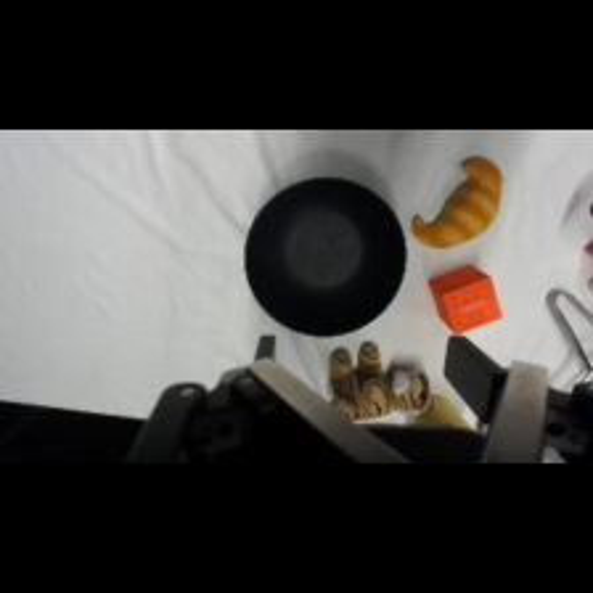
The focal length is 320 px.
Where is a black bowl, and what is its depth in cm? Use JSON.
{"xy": [324, 258], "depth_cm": 40.2}
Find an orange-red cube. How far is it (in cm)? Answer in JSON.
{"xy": [467, 300], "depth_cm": 36.9}
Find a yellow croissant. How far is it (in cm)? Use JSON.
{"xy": [472, 207], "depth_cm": 35.5}
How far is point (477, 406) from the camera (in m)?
0.124
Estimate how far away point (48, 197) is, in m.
0.403
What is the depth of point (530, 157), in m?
0.358
